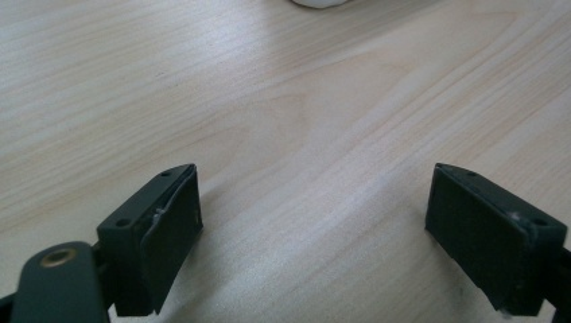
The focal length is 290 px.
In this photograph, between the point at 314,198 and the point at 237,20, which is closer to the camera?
the point at 314,198

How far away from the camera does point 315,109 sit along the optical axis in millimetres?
128

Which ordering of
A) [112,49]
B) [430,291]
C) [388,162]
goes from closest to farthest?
[430,291] < [388,162] < [112,49]

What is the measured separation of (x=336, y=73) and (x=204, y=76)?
62 mm

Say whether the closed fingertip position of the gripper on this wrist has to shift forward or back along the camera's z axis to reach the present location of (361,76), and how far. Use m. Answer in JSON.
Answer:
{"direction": "forward", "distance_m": 0.024}

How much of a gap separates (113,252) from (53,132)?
9.2cm

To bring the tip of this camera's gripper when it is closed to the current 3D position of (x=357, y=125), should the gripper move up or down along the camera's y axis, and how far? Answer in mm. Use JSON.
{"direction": "up", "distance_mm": 23}

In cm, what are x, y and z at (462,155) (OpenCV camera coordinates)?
(7.1, -0.3, 11.7)

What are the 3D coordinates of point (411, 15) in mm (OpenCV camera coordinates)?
(69, -80, 159)

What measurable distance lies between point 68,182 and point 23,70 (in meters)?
0.071

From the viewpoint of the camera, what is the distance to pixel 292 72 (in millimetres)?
138

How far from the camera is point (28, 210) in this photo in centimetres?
10.6

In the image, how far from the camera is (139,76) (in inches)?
5.40

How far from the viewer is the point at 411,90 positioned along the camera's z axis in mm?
133

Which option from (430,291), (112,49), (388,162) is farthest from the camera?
(112,49)

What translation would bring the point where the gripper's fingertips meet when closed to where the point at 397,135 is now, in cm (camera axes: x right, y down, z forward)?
(3.7, -1.8, 0.8)

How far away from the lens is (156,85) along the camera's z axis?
13.4 centimetres

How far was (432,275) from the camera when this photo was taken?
96 mm

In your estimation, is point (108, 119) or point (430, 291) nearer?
point (430, 291)

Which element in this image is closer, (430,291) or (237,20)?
(430,291)

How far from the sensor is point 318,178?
0.112 metres

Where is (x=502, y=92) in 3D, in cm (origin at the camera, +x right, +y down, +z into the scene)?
(10.0, -3.2, 13.3)

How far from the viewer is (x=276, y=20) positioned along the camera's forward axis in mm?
156

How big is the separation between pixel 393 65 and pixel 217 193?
102 mm

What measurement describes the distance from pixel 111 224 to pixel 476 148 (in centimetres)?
12.9

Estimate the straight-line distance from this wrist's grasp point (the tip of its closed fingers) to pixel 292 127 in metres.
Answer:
0.025

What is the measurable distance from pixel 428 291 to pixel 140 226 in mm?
88
